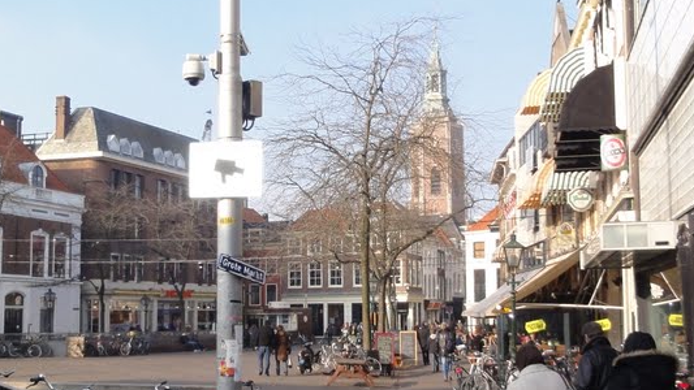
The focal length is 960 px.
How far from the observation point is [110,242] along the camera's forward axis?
68.1m

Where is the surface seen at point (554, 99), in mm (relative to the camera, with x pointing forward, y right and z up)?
(24417, 5254, 2419)

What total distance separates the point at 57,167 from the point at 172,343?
27.5 m

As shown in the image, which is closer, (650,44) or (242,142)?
(242,142)

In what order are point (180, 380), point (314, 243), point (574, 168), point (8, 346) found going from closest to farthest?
point (574, 168) → point (180, 380) → point (314, 243) → point (8, 346)

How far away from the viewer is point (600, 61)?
23.6 m

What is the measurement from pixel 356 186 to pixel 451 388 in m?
6.86

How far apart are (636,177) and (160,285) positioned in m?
62.5

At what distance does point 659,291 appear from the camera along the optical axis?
16732mm

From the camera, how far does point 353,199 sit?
28.2 metres

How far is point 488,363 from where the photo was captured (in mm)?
21041

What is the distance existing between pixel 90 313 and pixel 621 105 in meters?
57.2

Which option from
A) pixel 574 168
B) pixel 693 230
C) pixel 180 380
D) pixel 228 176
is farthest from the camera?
pixel 180 380

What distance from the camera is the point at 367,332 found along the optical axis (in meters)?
27.1

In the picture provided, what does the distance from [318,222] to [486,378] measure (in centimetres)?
1294

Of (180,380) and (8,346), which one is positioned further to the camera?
(8,346)

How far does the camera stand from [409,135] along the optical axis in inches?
1104

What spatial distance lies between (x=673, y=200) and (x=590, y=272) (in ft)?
44.5

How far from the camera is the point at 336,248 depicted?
112ft

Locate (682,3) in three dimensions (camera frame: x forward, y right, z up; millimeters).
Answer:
(12369, 4310, 2458)

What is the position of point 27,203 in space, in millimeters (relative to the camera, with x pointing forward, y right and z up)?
(61450, -20171, -564)

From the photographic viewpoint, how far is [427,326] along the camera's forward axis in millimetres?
42628

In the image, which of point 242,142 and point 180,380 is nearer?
point 242,142
